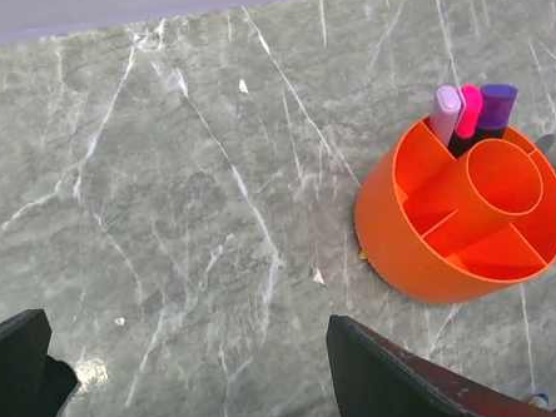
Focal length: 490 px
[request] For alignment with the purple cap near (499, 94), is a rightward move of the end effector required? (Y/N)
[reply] Y
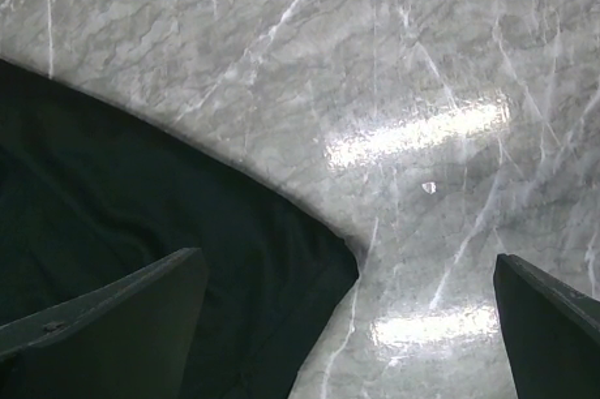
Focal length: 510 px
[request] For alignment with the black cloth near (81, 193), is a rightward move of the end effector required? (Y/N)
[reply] N
